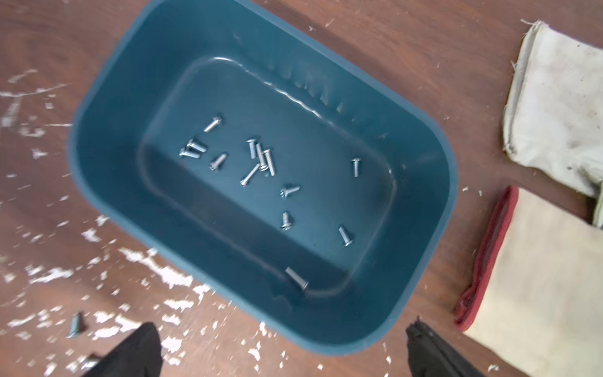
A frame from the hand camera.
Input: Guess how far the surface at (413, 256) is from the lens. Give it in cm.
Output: 18.1
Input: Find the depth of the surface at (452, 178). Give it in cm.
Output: 18.0
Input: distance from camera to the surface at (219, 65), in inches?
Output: 9.3
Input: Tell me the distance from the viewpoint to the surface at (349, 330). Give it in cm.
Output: 17.9
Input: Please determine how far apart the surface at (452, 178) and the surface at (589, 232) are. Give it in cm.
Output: 16.9
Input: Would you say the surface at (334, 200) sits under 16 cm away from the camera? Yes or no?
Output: No
